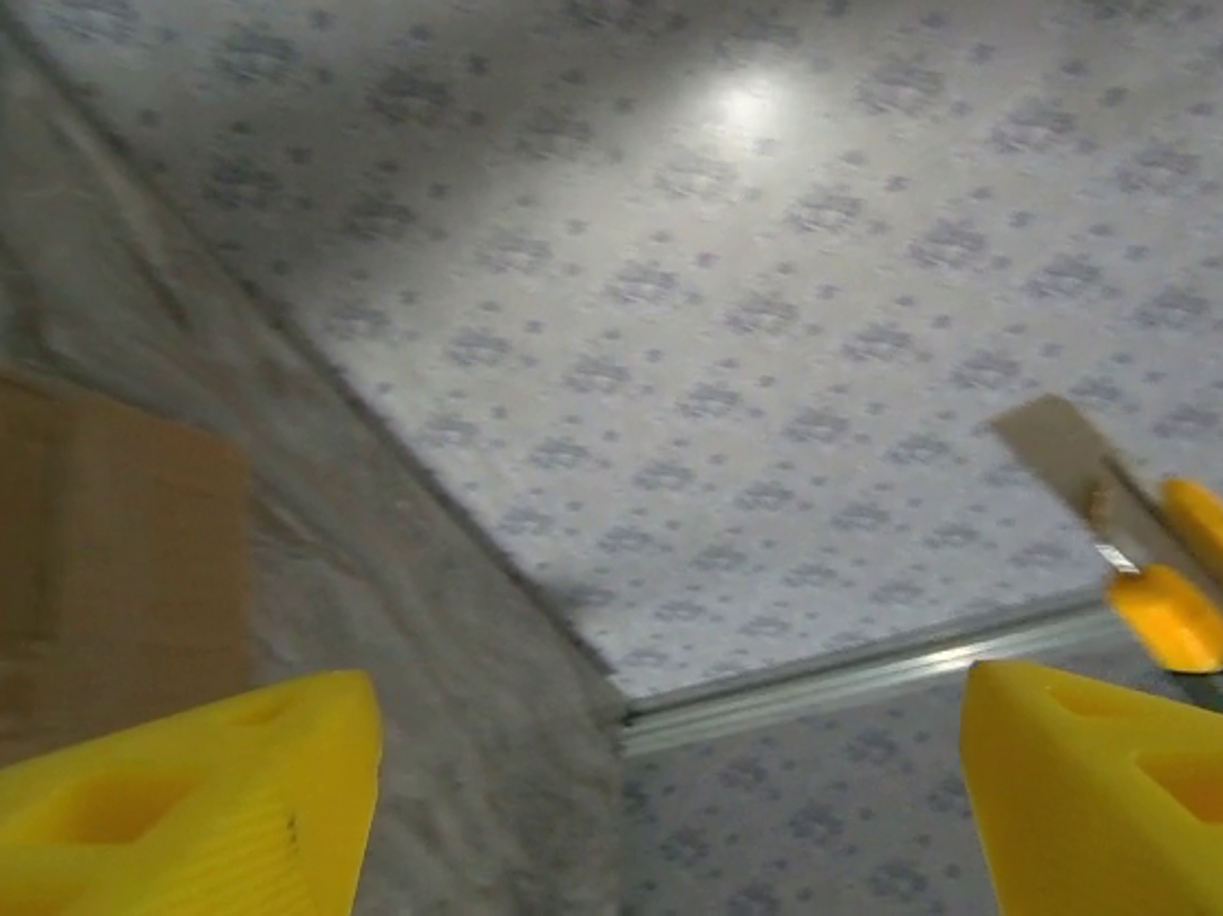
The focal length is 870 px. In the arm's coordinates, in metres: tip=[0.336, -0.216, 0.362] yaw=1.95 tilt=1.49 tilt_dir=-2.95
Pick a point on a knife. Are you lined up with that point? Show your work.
Knife: at (1184, 586)
Going straight down, the gripper lands: left of the image
Offset right in the image ~ 0.067 m
Offset up in the image ~ 0.046 m
Image right, in the arm's axes = (cos(yaw), sin(yaw)) = (cos(1.95), sin(1.95)) = (-0.370, 0.929)
Image up, in the arm's axes = (-sin(yaw), cos(yaw)) = (-0.929, -0.370)
Move = offset right * image right + offset up * image up = 0.067 * (-0.370, 0.929) + 0.046 * (-0.929, -0.370) = (-0.068, 0.045) m
Goal = tip + move = (0.336, -0.216) + (-0.068, 0.045) = (0.268, -0.171) m
Distance to move = sqrt((-0.068)**2 + 0.045**2) = 0.082 m
Lined up (within 0.02 m)? 0.082 >= 0.02, so no
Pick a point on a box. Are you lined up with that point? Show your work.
Box: at (69, 563)
Going straight down, the gripper lands: left of the image
Offset right in the image ~ 0.019 m
Offset up in the image ~ 0.095 m
Image right, in the arm's axes = (cos(yaw), sin(yaw)) = (cos(1.95), sin(1.95)) = (-0.370, 0.929)
Image up, in the arm's axes = (-sin(yaw), cos(yaw)) = (-0.929, -0.370)
Move = offset right * image right + offset up * image up = 0.019 * (-0.370, 0.929) + 0.095 * (-0.929, -0.370) = (-0.095, -0.017) m
Goal = tip + move = (0.336, -0.216) + (-0.095, -0.017) = (0.241, -0.233) m
Distance to move = sqrt((-0.095)**2 + (-0.017)**2) = 0.097 m
Lined up (within 0.02 m)? 0.097 >= 0.02, so no
